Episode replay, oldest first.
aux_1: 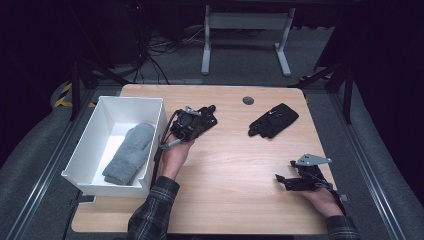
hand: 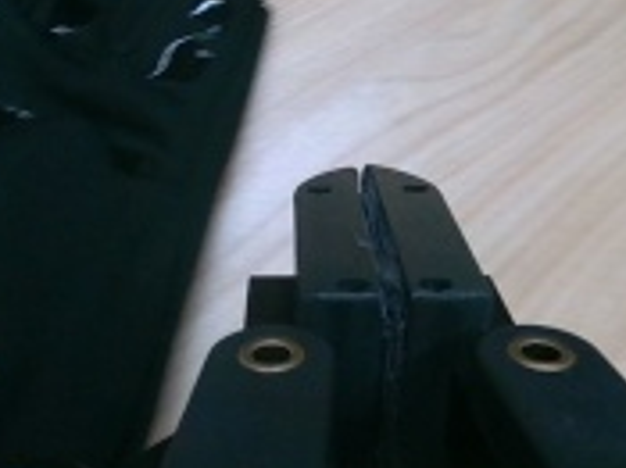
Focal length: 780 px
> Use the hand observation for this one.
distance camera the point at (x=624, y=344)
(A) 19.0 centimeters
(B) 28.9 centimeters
(A) 19.0 centimeters
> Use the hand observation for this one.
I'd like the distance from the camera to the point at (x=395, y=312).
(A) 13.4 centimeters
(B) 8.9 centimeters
(B) 8.9 centimeters
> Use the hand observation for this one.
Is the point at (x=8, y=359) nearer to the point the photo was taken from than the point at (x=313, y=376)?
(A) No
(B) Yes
(A) No
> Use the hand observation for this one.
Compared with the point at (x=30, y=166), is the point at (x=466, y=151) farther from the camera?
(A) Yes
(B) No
(A) Yes
